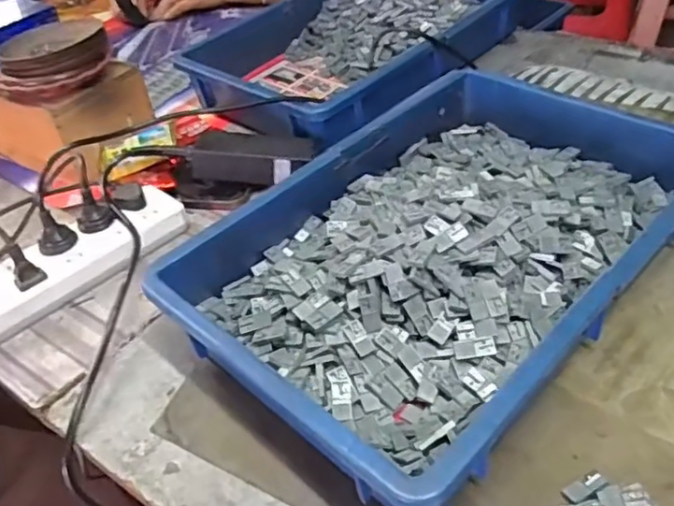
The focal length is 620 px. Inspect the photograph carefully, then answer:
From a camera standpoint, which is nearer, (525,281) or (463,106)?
(525,281)

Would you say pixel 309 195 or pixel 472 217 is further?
pixel 309 195

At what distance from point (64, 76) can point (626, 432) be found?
2.188ft

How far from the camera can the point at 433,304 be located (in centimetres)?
46.9

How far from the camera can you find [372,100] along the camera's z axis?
73.0 cm

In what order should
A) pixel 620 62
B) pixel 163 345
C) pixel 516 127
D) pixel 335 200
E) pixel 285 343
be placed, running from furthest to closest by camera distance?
1. pixel 620 62
2. pixel 516 127
3. pixel 335 200
4. pixel 163 345
5. pixel 285 343

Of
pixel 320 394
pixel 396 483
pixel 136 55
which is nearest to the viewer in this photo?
pixel 396 483

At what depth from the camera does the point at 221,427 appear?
47.0 cm

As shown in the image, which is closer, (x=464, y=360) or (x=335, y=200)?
(x=464, y=360)

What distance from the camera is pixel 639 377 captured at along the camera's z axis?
45.7 cm

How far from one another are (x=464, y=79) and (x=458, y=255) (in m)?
0.289

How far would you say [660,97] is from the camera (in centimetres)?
74.5

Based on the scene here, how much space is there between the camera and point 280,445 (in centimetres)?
45.6

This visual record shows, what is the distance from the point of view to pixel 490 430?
0.349m

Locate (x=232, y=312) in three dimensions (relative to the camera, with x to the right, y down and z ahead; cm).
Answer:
(-8.8, 5.1, 52.3)

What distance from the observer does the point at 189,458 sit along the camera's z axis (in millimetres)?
458

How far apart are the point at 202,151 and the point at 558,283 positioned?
1.309 feet

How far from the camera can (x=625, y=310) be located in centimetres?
50.2

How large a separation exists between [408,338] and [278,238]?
6.96 inches

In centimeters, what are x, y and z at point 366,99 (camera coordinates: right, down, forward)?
(3.5, -17.9, 72.3)

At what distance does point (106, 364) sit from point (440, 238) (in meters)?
0.302

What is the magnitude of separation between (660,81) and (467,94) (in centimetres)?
27.0

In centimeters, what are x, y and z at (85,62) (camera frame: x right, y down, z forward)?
(-29.3, -22.3, 72.2)
